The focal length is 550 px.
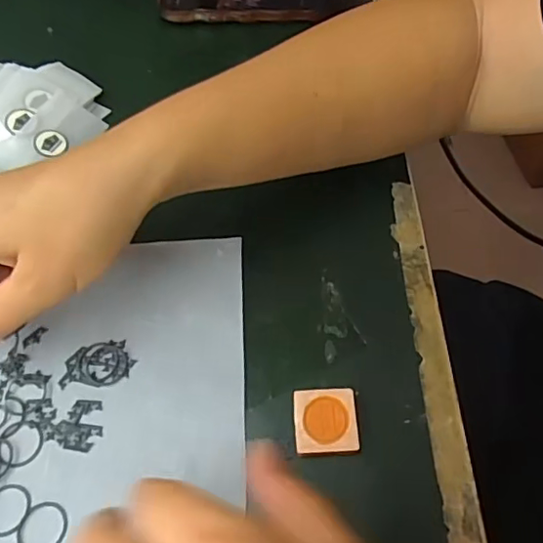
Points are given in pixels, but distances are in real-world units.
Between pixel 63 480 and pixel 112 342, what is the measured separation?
0.222 feet

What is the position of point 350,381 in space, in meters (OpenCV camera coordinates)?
(0.041, 0.055, 0.284)

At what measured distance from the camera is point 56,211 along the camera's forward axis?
23.8cm

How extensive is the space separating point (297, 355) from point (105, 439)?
10.1 cm

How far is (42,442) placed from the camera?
0.272 metres

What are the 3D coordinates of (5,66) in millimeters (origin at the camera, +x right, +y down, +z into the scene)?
(-190, -148, 391)

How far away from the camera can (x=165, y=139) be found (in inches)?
9.84

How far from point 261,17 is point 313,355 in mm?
292

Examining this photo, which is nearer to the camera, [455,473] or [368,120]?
[455,473]

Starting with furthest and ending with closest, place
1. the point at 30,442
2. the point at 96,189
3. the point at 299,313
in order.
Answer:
the point at 299,313
the point at 30,442
the point at 96,189

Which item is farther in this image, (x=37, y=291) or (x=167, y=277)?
(x=167, y=277)

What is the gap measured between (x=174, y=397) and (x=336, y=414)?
0.263 ft

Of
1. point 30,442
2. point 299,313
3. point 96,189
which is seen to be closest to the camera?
point 96,189

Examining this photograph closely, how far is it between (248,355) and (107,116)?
20.7 centimetres

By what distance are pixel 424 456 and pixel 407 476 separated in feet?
0.042

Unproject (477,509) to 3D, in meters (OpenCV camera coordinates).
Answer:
(0.092, 0.105, 0.252)

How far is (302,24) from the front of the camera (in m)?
0.444

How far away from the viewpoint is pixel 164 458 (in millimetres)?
265

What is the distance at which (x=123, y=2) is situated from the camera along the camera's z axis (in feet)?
1.615

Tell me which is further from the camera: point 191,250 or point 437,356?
point 191,250

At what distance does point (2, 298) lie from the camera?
24.8 cm

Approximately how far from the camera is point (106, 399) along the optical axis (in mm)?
282

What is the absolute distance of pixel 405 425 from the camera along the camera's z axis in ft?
0.890
